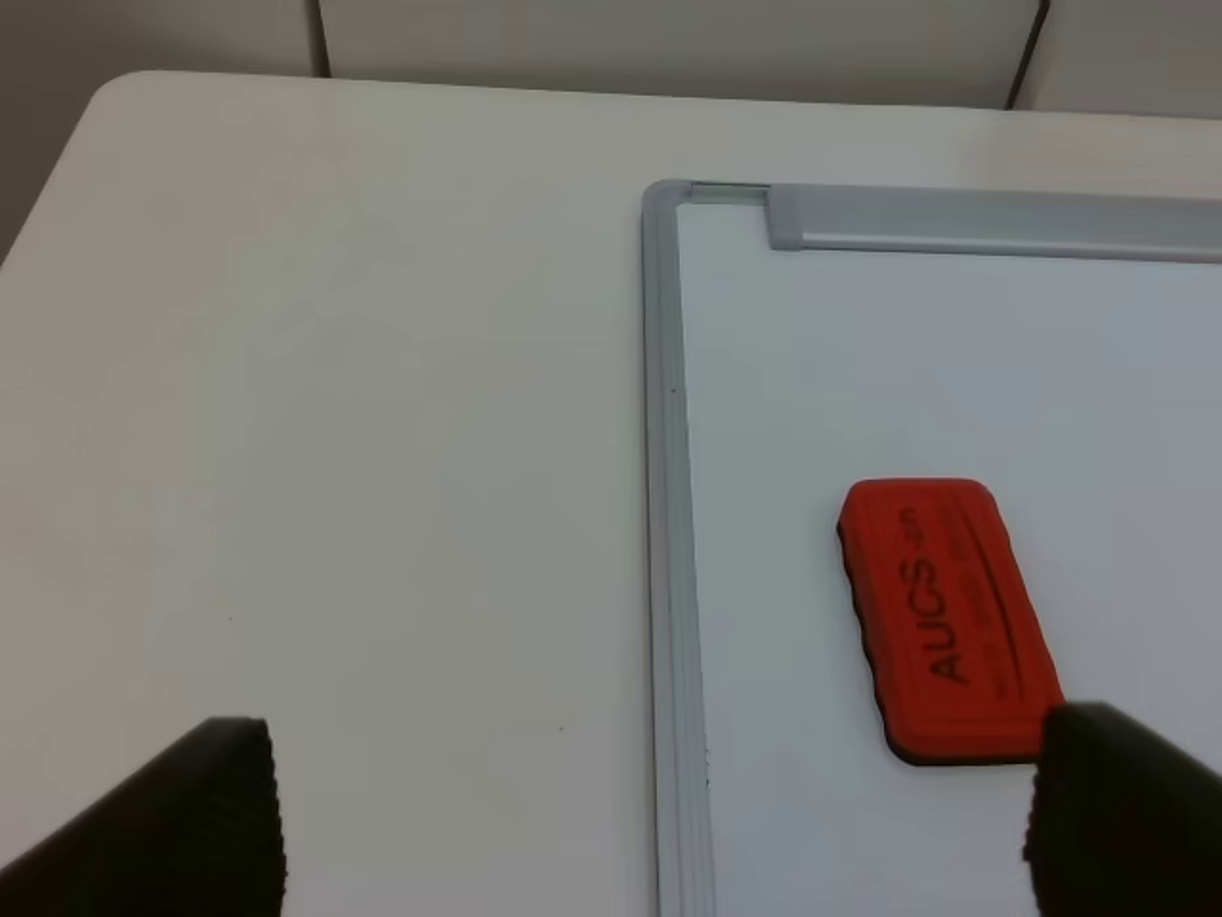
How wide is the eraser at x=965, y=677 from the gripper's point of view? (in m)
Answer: roughly 0.06 m
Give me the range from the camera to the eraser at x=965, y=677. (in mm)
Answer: The camera is 394 mm from the eraser at x=965, y=677.
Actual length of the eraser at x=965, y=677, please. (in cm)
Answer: That's around 11 cm.
